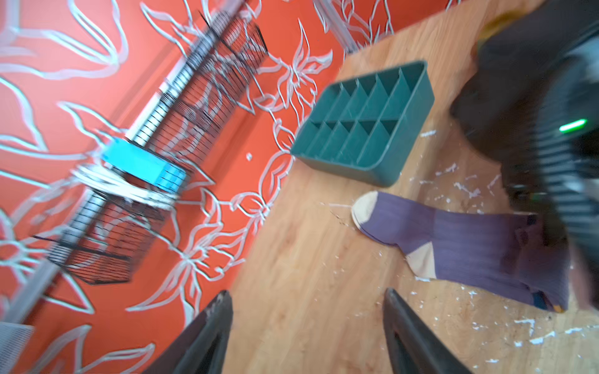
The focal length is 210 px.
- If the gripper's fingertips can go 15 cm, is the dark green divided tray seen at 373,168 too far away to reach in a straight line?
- yes
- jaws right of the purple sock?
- no
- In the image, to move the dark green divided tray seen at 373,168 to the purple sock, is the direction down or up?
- down
